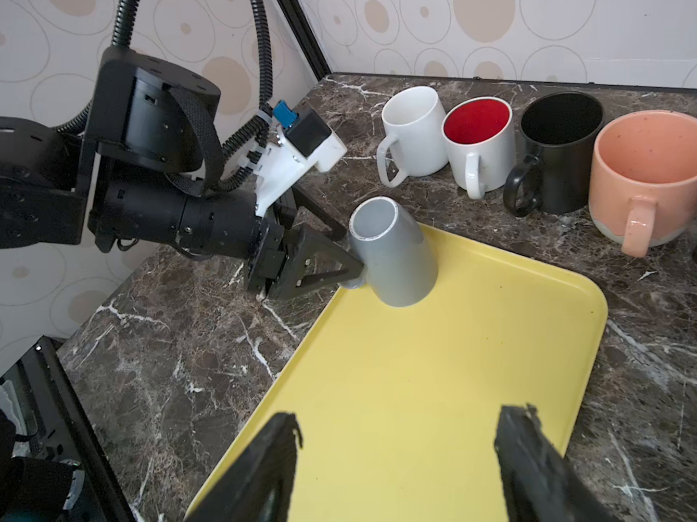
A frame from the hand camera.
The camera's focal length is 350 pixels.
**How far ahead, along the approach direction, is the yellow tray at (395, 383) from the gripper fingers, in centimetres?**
18.1 centimetres from the fingertips.

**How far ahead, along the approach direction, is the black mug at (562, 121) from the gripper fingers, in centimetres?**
33.3 centimetres from the fingertips.

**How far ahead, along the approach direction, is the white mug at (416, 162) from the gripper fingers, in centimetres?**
41.2 centimetres from the fingertips.

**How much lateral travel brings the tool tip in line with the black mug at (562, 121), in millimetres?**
Looks like 188 millimetres right.

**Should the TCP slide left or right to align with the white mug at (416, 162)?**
I'd say right.

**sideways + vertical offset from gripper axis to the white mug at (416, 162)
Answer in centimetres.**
Go 3.3 centimetres right and 5.7 centimetres down.

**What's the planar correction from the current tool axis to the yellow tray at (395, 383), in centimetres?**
It's 0.2 centimetres right and 19.7 centimetres down.

